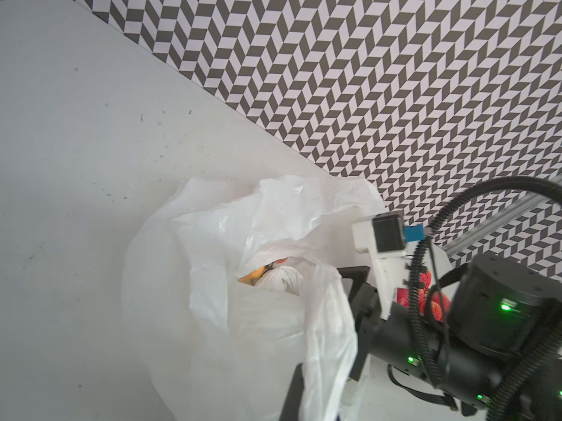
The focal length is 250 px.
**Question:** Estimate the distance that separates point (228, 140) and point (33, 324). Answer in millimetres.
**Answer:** roughly 373 millimetres

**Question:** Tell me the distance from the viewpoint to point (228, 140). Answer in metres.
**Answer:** 0.497 metres from the camera.

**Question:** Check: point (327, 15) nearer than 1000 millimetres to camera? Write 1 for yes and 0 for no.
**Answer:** 1

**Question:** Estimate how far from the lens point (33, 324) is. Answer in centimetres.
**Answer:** I'd say 19.9 centimetres.

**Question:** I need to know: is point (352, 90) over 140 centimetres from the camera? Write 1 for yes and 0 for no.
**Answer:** 0

